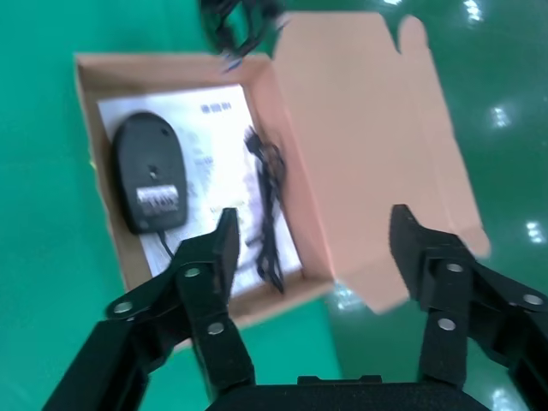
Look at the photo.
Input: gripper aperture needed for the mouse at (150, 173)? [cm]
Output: Best guess: 5.9 cm.
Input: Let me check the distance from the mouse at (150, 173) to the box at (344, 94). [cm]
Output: Close to 23.2 cm.
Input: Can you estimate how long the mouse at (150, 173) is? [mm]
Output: Roughly 107 mm at its longest.
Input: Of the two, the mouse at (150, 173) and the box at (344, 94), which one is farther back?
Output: My answer is the box.
